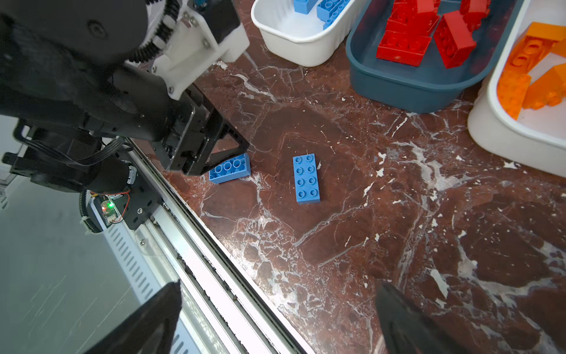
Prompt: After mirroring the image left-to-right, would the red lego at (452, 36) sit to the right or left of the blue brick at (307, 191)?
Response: Left.

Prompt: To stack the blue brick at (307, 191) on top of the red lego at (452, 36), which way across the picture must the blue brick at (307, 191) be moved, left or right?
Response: Right.

